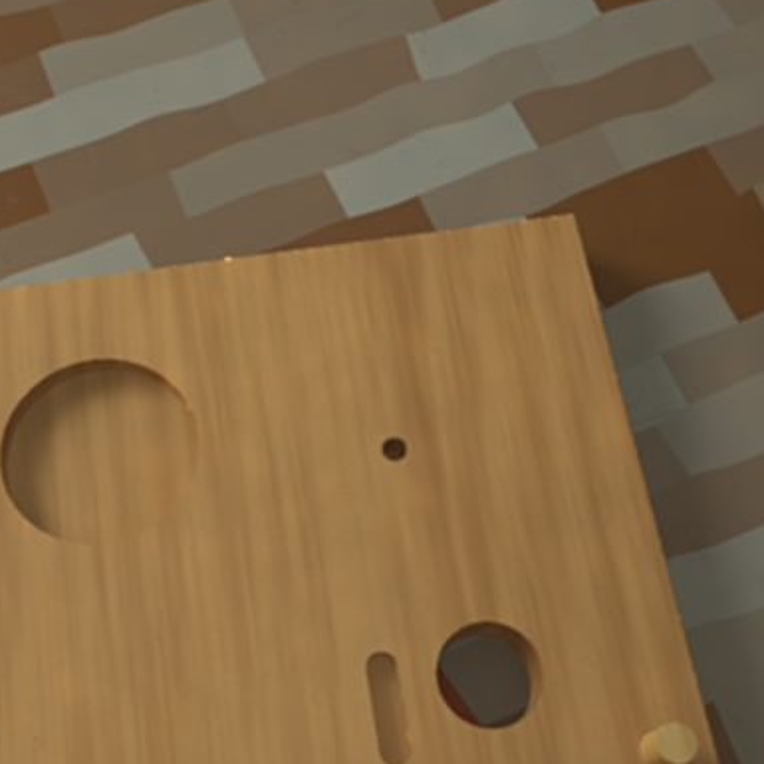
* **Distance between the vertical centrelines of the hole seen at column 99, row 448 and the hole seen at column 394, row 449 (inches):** 2.9
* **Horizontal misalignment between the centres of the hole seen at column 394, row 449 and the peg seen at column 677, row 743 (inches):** 3.6
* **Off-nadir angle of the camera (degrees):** 24
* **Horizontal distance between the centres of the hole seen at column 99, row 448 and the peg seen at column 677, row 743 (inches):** 5.9
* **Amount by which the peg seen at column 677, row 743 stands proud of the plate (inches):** 0.5
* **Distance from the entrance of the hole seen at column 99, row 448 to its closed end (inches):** 0.3
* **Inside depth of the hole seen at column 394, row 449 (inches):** 0.4
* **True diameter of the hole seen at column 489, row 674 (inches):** 1.0
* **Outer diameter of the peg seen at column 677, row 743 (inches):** 0.3
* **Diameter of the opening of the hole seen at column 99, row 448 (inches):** 1.9
